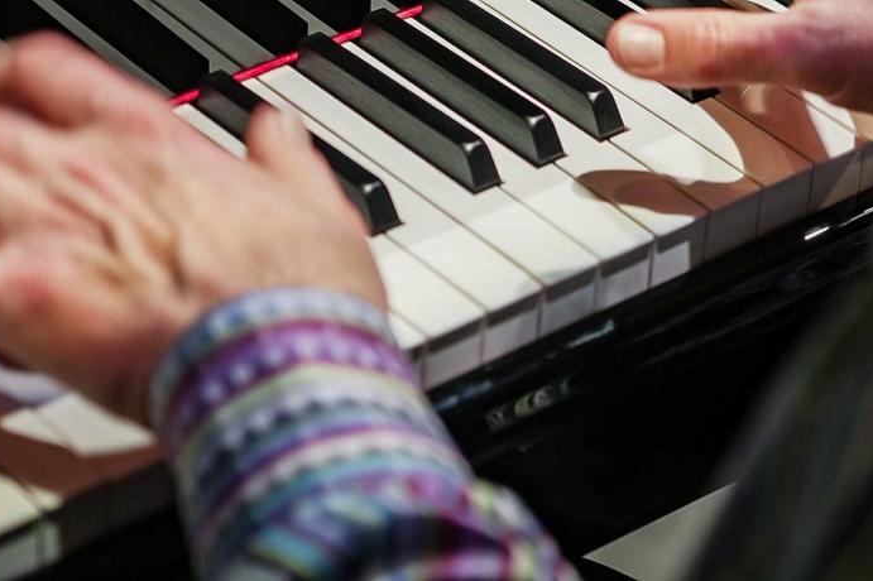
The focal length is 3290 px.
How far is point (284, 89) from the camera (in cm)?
104.6
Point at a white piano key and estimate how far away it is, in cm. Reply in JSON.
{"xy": [460, 205], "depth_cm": 101.1}
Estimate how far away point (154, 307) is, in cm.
84.2
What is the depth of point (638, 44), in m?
1.010
